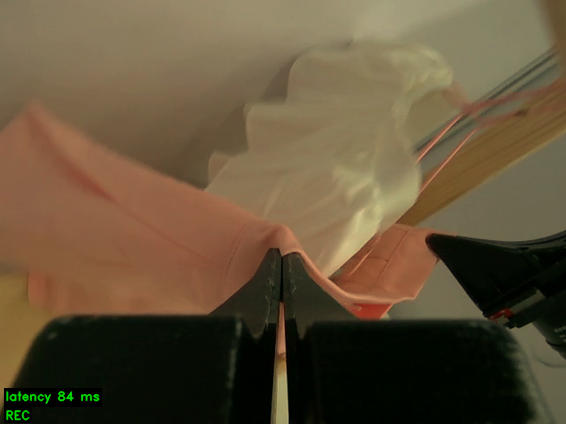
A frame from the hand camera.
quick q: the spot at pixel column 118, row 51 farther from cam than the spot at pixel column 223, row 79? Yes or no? no
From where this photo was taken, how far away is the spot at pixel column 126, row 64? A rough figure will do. 39 cm
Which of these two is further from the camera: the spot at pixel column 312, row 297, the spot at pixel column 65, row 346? the spot at pixel column 312, row 297
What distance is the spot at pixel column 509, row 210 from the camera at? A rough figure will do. 77 cm
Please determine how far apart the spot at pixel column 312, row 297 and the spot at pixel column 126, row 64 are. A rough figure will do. 40 cm
